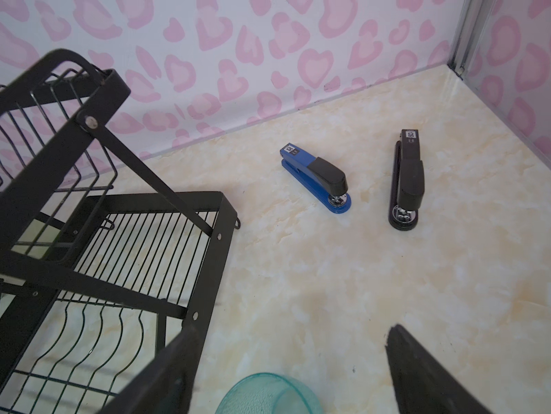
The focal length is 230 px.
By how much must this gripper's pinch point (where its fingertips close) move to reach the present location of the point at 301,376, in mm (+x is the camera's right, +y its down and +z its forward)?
(25, 128, 164)

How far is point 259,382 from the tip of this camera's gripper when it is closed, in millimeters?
118

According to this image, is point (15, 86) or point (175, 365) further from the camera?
point (15, 86)

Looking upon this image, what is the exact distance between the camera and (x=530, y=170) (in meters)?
0.295

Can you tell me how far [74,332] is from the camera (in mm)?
352

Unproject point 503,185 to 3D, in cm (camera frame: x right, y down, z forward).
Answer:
(31.2, -2.8, 29.6)

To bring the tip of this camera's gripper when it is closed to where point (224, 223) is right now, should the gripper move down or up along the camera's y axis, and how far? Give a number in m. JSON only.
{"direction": "up", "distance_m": 0.029}

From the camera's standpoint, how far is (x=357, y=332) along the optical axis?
0.262m

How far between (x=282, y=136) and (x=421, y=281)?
1.117 feet

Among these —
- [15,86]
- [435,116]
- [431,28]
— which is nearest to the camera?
[15,86]

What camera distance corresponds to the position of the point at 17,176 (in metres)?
0.143

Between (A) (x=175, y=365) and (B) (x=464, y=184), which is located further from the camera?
(B) (x=464, y=184)

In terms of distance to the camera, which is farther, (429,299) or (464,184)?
(464,184)

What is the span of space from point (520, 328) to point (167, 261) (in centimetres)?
45.9

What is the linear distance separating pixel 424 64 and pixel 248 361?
0.615 metres

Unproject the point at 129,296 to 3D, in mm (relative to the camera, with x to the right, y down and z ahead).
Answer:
(-122, 71, 203)

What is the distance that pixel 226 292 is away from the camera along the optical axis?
0.336 meters

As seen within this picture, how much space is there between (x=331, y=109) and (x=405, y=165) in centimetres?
23.5

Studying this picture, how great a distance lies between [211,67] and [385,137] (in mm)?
354

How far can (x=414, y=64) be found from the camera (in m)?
0.479

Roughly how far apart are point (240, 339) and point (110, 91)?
0.280 metres

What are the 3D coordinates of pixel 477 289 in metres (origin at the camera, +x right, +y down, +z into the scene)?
(0.230, 0.088, 0.247)

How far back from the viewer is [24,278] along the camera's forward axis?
0.140 metres

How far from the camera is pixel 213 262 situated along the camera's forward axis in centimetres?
31.2

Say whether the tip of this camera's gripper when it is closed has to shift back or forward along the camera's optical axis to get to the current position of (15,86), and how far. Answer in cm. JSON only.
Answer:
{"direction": "forward", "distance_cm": 4.7}

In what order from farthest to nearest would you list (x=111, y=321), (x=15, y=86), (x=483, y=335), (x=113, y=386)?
(x=111, y=321), (x=113, y=386), (x=483, y=335), (x=15, y=86)

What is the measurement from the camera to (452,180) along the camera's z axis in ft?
1.052
